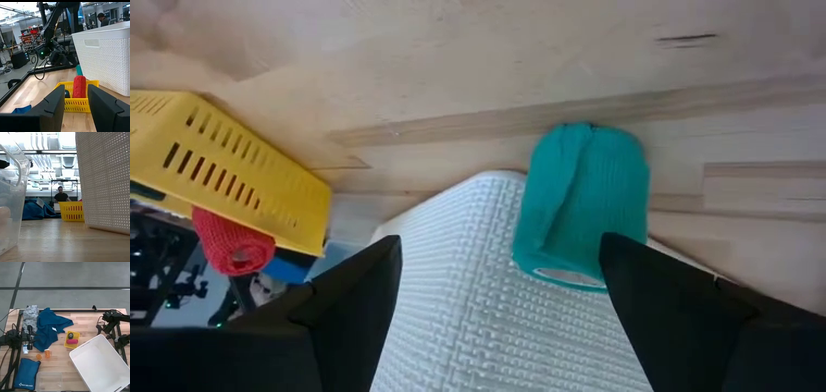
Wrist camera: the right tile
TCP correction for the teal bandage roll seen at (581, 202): right 2.7 cm and up 1.0 cm
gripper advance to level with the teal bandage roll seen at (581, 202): 1.9 cm
